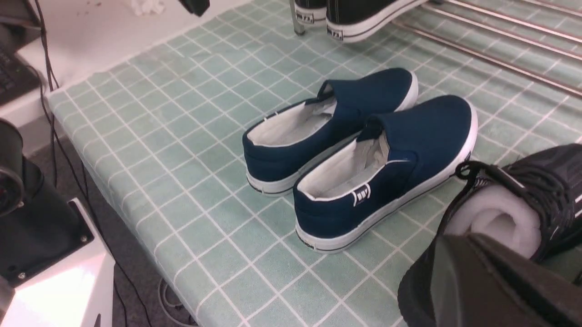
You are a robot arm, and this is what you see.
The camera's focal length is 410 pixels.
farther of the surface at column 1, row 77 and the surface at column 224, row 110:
the surface at column 1, row 77
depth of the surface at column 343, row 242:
0.426 m
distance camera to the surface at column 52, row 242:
0.467 m
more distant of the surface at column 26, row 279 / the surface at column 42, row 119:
the surface at column 42, row 119
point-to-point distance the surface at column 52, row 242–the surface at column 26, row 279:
0.056 m
